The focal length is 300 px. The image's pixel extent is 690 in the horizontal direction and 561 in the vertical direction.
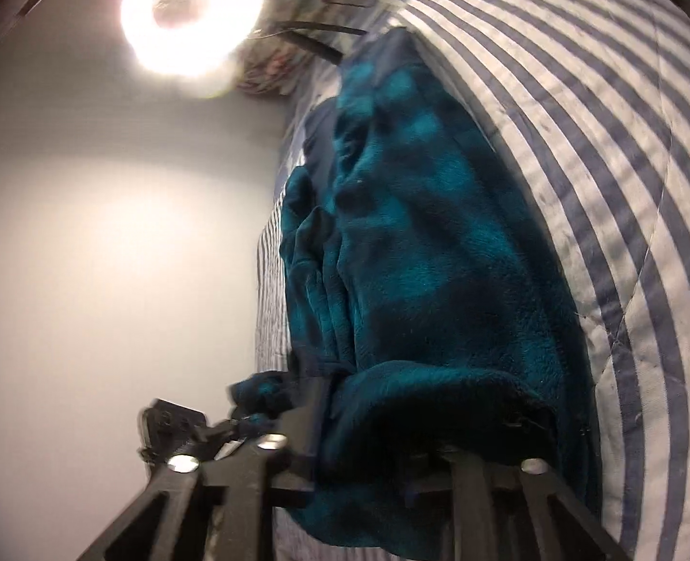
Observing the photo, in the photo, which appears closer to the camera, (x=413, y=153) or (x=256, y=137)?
(x=413, y=153)

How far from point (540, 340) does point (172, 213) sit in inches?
31.22

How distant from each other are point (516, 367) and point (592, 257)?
0.208ft

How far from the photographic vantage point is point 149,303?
531mm

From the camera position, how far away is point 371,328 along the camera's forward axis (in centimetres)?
15.5

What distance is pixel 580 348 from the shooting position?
0.095m

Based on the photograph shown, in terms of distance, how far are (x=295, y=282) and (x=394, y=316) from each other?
0.173 metres

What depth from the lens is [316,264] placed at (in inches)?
10.79

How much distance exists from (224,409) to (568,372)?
57.7 cm

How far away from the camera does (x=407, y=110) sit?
179 millimetres

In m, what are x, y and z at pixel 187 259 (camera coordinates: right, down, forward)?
(-0.372, -0.055, 0.627)

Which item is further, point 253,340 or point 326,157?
point 253,340

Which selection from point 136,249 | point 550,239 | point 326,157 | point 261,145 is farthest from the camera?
point 261,145

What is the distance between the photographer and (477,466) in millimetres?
61

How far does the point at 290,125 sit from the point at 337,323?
0.795 meters

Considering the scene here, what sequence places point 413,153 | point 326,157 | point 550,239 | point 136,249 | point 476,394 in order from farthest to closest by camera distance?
point 136,249 → point 326,157 → point 413,153 → point 550,239 → point 476,394

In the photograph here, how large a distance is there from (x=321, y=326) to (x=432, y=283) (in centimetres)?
13.8

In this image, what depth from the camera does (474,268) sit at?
0.406 ft

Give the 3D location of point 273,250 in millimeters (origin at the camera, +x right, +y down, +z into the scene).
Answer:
(-147, -63, 598)

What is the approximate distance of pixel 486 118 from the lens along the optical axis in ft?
0.520

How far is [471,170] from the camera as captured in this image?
0.139 m

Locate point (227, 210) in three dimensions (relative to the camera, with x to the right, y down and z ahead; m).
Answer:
(-0.317, -0.194, 0.743)

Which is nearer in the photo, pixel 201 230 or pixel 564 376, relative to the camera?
pixel 564 376
